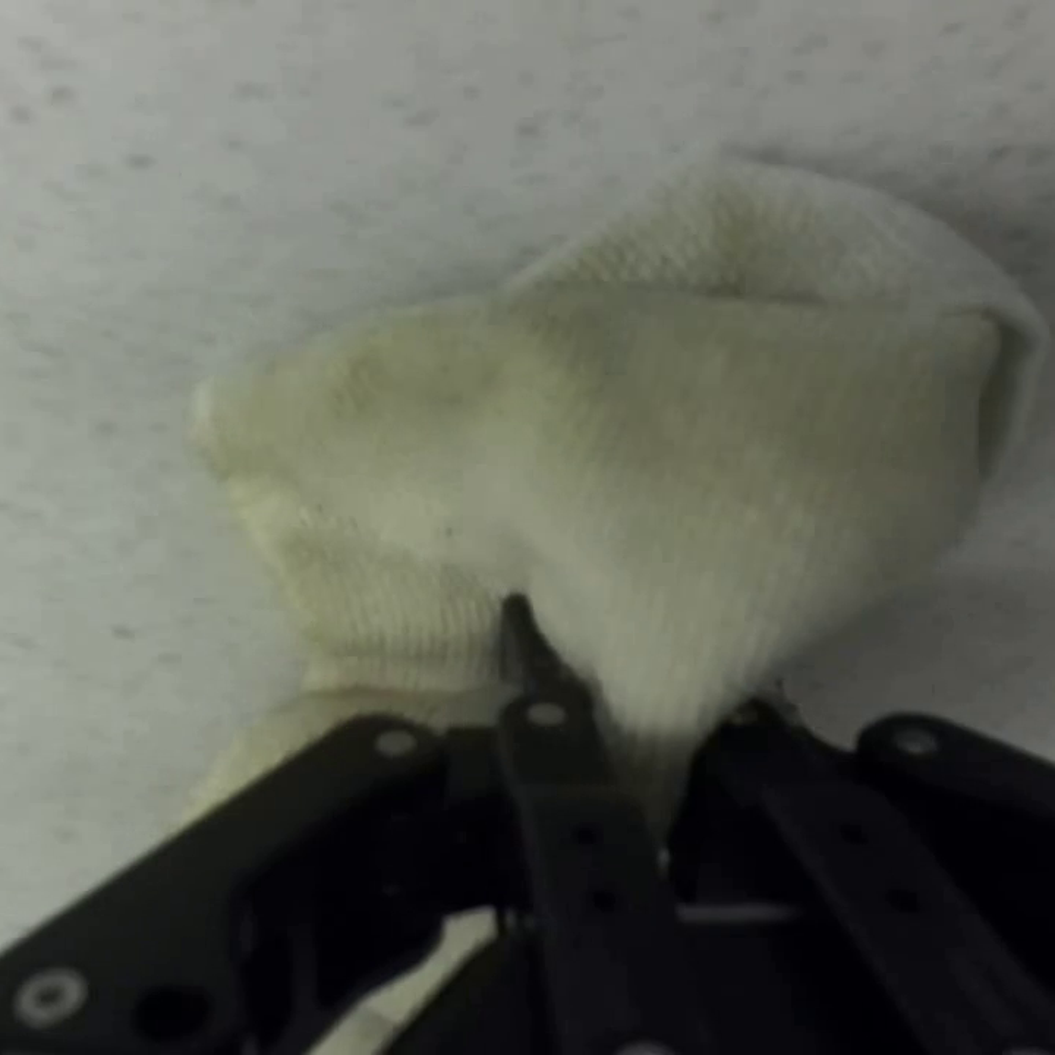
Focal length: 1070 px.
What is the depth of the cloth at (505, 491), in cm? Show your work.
Actual size ≈ 10.6 cm
Opposite edges: (226, 491), (979, 491)
Apparent size = 979 - 226 = 753 px
Depth = focal length * actual size / apparent size = 1070 * 10.6 / 753 = 15.1 cm
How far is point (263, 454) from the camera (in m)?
0.162
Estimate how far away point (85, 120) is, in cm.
15.6
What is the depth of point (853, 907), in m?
0.088
